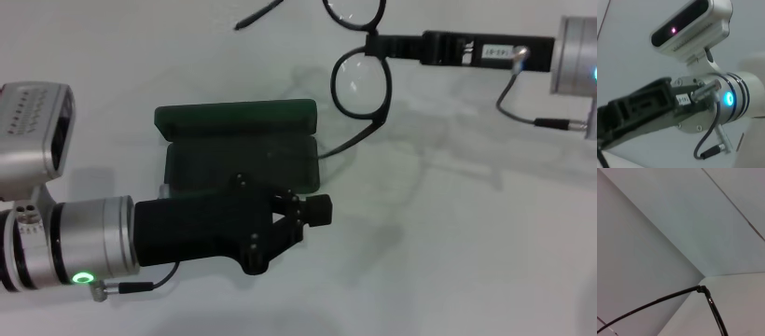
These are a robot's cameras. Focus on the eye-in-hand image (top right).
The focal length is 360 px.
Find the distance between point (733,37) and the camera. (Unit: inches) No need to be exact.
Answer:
30 in
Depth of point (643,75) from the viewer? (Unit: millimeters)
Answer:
806 mm
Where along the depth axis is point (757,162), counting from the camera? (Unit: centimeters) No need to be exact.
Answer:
173 cm
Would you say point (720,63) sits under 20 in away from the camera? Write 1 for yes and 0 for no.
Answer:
0
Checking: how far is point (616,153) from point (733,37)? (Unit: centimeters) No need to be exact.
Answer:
36 cm
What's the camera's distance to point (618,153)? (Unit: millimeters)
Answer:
809 mm
